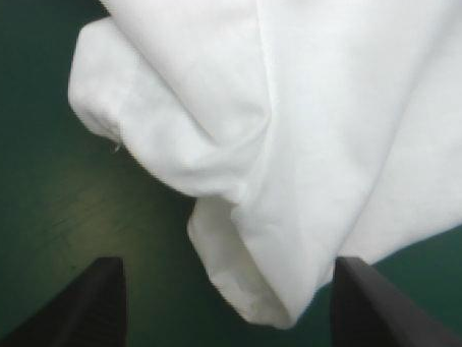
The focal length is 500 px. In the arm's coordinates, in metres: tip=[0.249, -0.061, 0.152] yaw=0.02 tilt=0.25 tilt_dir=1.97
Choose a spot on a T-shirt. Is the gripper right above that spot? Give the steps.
T-shirt: pixel (251, 288)
Where the gripper would land: (242, 248)
Gap right in the picture ≈ 0.002 m
Gap up in the picture ≈ -0.021 m
Picture right, in the arm's axes = (cos(yaw), sin(yaw)) = (cos(0.02), sin(0.02)) = (1.000, 0.020)
Picture up, in the arm's axes = (-sin(yaw), cos(yaw)) = (-0.020, 1.000)
Move = gap right × picture right + gap up × picture up = 0.002 × (1.000, 0.020) + (-0.021) × (-0.020, 1.000) = (0.002, -0.021) m
Target = tip + move = (0.249, -0.061) + (0.002, -0.021) = (0.251, -0.082) m
Distance to move = √(0.002² + (-0.021)²) = 0.021 m
Lined up (within 0.02 m)? 0.021 ≥ 0.02, so no
